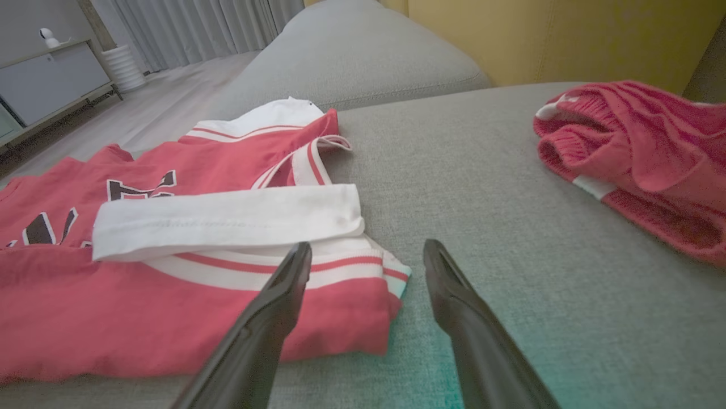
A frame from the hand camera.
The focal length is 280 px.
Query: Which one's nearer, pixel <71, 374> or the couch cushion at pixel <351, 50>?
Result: pixel <71, 374>
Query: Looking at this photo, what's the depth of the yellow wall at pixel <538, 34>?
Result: 42.3 centimetres
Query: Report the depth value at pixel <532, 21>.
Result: 42.0 centimetres
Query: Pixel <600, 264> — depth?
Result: 12.8 centimetres
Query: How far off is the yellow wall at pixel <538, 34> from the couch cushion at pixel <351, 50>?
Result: 34.7 centimetres
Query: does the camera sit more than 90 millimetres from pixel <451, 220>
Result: yes
